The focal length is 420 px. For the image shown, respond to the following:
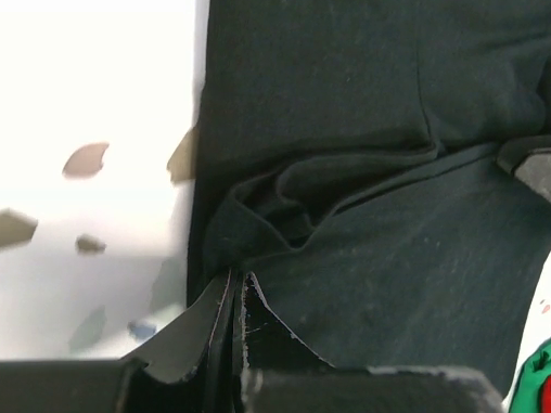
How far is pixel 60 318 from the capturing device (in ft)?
0.40

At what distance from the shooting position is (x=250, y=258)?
154 mm

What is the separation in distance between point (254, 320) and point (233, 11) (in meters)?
0.09

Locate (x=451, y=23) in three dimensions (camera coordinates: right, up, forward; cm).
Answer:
(7.6, 8.0, 18.5)

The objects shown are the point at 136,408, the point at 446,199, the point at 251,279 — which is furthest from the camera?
the point at 446,199

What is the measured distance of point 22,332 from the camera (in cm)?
11.6

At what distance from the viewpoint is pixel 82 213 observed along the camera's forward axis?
0.380ft

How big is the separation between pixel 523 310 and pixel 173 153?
309 millimetres

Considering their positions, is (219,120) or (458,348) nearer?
(219,120)

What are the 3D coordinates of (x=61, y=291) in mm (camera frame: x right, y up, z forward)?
(-62, -24, 119)

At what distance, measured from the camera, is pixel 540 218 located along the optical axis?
11.22 inches

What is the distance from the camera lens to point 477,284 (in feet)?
0.87

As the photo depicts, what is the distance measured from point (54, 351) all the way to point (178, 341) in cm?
6.5

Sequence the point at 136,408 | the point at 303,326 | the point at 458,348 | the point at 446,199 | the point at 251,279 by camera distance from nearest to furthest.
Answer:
1. the point at 136,408
2. the point at 251,279
3. the point at 303,326
4. the point at 446,199
5. the point at 458,348

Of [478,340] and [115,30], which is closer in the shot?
[115,30]

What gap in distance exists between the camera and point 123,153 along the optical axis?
11.7cm

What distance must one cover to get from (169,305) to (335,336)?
0.299 feet

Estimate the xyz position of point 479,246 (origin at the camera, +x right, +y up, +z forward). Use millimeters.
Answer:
(121, -24, 253)

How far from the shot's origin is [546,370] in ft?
1.35

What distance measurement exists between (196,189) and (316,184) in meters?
0.05

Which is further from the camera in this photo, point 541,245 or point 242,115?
point 541,245

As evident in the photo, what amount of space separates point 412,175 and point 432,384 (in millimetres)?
173

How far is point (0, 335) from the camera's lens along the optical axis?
11.3 cm
